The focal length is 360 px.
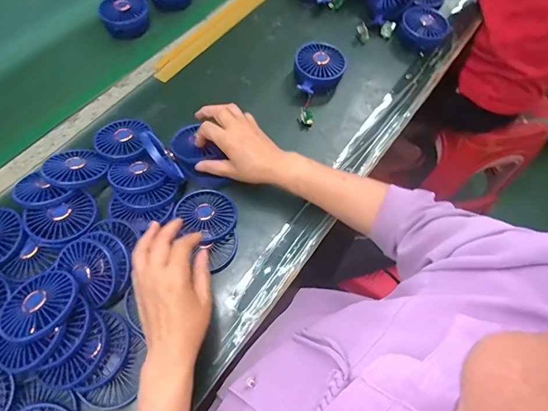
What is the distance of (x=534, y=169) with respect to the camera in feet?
4.68

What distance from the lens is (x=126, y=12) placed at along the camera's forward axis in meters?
0.65

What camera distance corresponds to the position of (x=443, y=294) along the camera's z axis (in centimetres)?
27.9

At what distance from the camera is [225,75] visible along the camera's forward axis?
25.32 inches

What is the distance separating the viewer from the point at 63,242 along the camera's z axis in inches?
18.03

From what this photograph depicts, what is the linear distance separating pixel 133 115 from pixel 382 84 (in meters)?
0.45

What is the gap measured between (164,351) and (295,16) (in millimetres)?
658

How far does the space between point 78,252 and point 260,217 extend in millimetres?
248

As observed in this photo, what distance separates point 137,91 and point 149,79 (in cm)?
3.2

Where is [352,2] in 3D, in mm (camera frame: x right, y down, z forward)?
(157, -411, 729)

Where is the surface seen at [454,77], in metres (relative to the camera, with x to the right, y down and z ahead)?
(0.423, -0.303, 0.860)

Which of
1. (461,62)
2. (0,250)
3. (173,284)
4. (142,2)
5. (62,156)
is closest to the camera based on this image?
(173,284)

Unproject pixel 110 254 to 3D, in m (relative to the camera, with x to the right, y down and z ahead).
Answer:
(-0.204, 0.061, 0.441)

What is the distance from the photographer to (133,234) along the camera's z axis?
47.7cm

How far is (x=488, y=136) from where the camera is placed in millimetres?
953

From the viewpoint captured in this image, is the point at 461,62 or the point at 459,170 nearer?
the point at 461,62

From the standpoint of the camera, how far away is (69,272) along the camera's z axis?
433 millimetres

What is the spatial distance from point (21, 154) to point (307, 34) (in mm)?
551

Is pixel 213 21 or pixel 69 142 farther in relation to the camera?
pixel 213 21

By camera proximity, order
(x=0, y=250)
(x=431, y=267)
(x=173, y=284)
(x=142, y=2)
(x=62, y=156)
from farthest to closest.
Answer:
1. (x=142, y=2)
2. (x=62, y=156)
3. (x=0, y=250)
4. (x=173, y=284)
5. (x=431, y=267)

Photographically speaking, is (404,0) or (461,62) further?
(461,62)

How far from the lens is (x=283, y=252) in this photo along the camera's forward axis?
1.683 ft

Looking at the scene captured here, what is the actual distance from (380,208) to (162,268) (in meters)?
0.28
